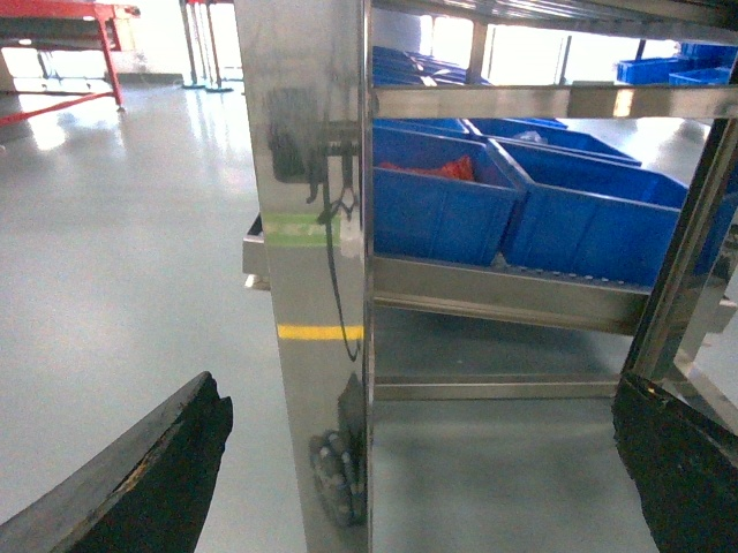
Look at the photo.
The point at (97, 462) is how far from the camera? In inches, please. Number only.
2.8

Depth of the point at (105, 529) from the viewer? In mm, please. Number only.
62

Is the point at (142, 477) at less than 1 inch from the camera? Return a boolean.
False

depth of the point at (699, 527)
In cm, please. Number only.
7.6

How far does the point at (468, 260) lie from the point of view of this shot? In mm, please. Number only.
929

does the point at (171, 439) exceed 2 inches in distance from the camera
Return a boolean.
True

